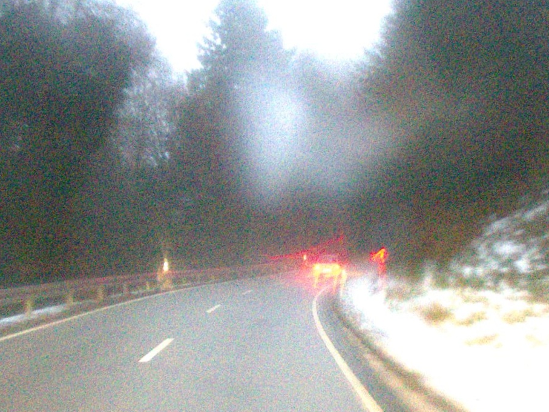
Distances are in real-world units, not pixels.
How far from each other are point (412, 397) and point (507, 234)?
22.9 feet

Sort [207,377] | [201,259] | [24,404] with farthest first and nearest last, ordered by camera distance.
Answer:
1. [201,259]
2. [207,377]
3. [24,404]

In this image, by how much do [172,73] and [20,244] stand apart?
8.02 metres

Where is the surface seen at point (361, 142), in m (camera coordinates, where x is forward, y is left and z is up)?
(54.77, -4.80, 3.35)

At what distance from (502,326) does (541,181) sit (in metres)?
2.24

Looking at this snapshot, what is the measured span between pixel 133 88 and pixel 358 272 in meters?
12.1

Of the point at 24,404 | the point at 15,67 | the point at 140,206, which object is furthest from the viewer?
the point at 140,206

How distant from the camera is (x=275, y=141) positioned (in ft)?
263

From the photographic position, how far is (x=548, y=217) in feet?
47.2

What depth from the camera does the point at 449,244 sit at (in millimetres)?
21928

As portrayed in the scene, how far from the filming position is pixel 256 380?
40.4ft

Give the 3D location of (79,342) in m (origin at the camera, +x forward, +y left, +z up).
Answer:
(17.18, 3.46, -2.30)

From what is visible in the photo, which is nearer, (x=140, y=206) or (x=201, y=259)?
(x=140, y=206)

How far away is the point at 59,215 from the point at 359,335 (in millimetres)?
25252

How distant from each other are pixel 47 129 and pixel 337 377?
77.9 feet

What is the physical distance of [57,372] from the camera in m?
12.3

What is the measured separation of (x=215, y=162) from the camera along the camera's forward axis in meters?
66.6

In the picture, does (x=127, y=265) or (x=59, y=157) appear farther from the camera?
(x=127, y=265)

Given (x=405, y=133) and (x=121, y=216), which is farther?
(x=121, y=216)

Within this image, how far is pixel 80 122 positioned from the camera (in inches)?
1411

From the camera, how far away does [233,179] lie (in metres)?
66.7

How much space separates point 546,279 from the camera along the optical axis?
13.6 meters

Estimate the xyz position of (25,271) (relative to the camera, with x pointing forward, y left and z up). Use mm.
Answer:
(34730, 8940, -2236)
